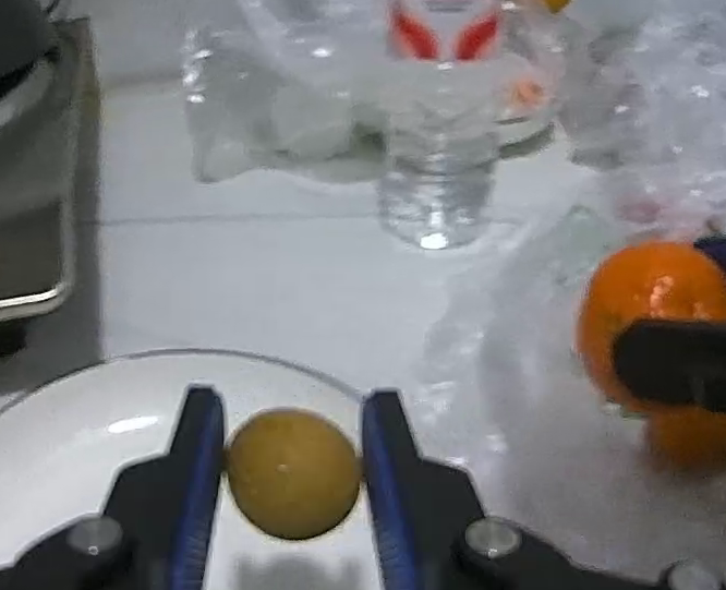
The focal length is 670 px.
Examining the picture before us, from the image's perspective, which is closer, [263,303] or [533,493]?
[533,493]

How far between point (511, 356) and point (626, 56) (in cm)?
20.7

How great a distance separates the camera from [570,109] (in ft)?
1.566

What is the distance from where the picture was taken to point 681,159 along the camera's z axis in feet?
1.120

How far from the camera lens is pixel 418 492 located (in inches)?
3.69

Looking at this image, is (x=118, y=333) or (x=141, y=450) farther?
(x=118, y=333)

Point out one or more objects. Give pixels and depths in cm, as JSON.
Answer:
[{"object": "white plate", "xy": [32, 490], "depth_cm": 21.7}, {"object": "small yellow fruit", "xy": [293, 470], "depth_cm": 11.4}]

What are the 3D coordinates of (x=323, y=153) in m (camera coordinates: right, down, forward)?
(-0.027, -0.099, 0.458)

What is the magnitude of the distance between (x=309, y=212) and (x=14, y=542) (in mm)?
269

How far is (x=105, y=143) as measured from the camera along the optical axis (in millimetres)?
495

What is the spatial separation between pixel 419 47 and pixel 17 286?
21.7 cm

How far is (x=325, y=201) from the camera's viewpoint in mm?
424

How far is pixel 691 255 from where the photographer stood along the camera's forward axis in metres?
0.155

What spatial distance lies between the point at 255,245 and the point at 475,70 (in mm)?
158

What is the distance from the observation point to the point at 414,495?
92 millimetres

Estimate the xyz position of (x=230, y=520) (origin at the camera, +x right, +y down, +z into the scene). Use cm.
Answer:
(-4.5, 8.0, 22.4)

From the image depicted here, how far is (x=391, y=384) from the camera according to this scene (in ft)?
0.959

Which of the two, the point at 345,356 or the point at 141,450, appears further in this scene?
the point at 345,356
